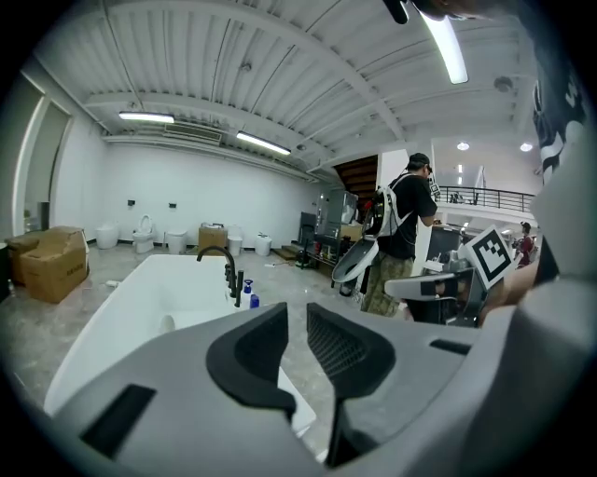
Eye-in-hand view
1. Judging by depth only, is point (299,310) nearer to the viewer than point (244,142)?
Yes
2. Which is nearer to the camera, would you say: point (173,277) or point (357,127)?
Point (173,277)
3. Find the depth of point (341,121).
2.05 metres
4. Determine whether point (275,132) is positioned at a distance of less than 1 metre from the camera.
No
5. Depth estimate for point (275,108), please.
1.90 metres
